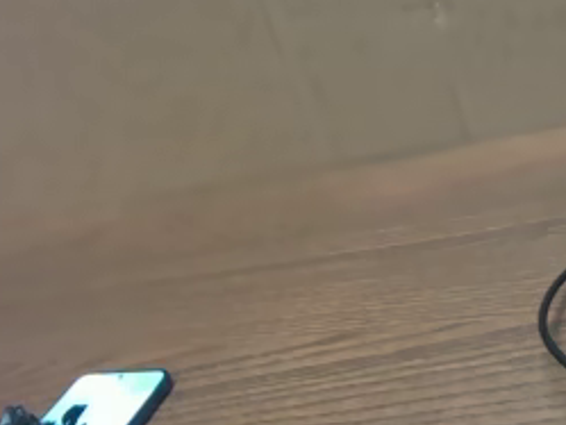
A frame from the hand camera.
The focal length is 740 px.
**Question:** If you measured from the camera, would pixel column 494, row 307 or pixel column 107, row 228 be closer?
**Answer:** pixel column 494, row 307

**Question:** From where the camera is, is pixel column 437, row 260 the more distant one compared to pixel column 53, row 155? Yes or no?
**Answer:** no

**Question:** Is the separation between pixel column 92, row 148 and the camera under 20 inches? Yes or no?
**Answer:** no

